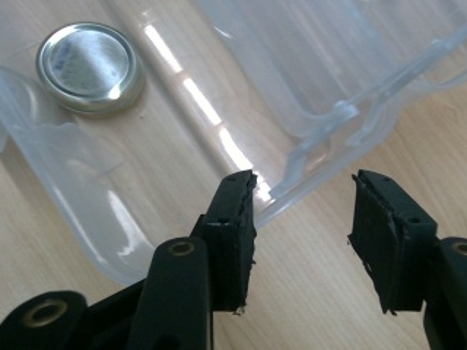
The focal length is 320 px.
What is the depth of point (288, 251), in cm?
26.2
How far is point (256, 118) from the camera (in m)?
0.28
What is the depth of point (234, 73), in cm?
28.1
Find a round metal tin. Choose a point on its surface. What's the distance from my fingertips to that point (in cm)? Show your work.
Where the fingertips would meet: pixel (303, 193), depth: about 11.2 cm
Round metal tin: pixel (88, 64), depth: about 23.4 cm
Ahead = object depth - fingertip depth = 23.4 - 11.2 = 12.2 cm
Right of the fingertips: about -15.0 cm
Down from the fingertips: about -8.8 cm
Distance = sqrt(ahead^2 + right^2 + down^2) = sqrt(12.2^2 + (-15.0)^2 + (-8.8)^2) = 21.2 cm
